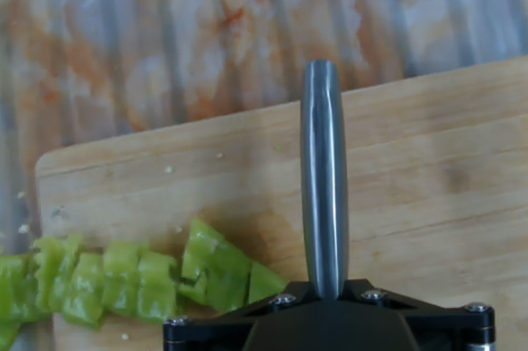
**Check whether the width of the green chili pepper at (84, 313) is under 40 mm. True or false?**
True.

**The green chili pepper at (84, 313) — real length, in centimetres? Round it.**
4 cm.

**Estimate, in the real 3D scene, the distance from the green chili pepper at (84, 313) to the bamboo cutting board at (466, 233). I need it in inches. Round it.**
9 in.

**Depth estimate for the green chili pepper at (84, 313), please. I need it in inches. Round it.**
12 in.

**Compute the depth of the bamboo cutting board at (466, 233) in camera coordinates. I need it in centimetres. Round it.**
32 cm.

